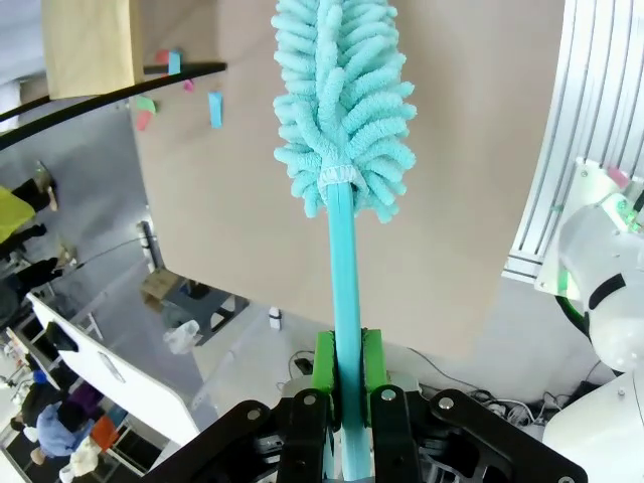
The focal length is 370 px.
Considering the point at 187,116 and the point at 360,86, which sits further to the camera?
the point at 187,116

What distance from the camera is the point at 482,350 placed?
5.288 ft

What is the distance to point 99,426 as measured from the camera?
3.833 meters

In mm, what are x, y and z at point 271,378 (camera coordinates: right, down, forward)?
(-392, 934, 2477)

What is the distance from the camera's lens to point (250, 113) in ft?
1.498

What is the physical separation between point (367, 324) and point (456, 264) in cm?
18.6

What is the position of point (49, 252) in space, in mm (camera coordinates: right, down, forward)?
(-2987, 46, 3154)

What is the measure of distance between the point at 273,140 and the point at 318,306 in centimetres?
27.8

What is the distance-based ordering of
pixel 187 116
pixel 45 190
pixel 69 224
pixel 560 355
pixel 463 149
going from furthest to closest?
pixel 69 224, pixel 45 190, pixel 560 355, pixel 187 116, pixel 463 149

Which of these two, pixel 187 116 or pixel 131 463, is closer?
pixel 187 116

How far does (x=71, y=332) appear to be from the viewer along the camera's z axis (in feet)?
4.439

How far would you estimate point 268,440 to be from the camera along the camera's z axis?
9.5 cm

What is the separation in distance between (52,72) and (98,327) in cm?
379.0

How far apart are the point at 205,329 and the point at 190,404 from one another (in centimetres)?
47.7

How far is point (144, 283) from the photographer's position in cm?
221.2

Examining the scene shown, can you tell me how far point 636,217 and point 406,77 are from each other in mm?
390

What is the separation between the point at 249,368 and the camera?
252.3 centimetres

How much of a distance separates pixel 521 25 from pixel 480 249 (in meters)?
0.275

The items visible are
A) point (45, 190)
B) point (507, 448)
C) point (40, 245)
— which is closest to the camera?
point (507, 448)

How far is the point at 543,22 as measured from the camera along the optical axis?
0.273 meters

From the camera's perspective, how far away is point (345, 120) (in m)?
0.131

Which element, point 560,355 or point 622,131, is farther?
point 560,355

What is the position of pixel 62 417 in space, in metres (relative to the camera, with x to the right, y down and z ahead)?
(-2.970, 1.909, 3.032)
